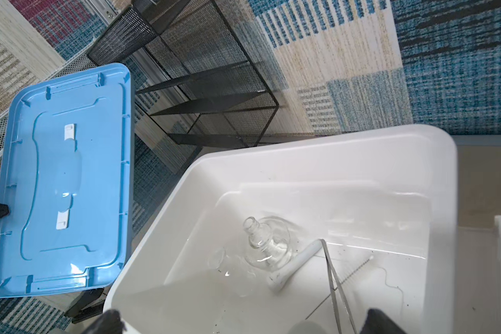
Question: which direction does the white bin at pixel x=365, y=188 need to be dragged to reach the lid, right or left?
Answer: left

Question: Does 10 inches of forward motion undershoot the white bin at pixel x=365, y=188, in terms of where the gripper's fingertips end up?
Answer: no

